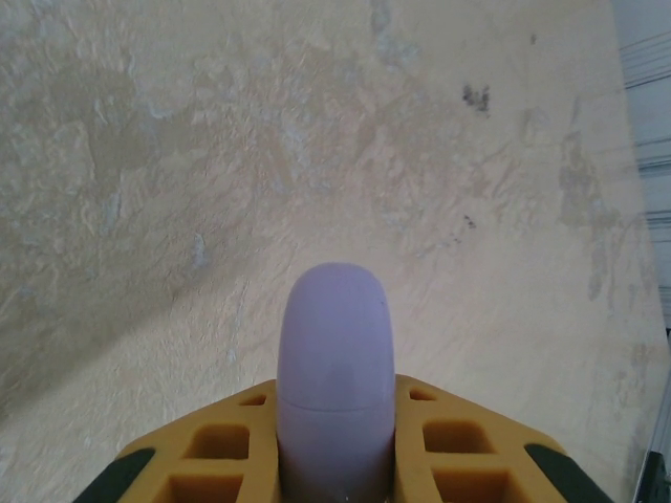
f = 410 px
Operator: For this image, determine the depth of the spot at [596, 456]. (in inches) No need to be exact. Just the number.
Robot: 14
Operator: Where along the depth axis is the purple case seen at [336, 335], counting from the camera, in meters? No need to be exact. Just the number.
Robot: 0.07
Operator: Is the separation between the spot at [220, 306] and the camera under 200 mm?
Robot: Yep
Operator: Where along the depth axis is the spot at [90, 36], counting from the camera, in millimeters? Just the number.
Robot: 109
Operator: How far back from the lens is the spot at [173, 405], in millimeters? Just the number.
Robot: 120
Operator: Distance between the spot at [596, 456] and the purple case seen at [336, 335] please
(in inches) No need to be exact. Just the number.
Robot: 16
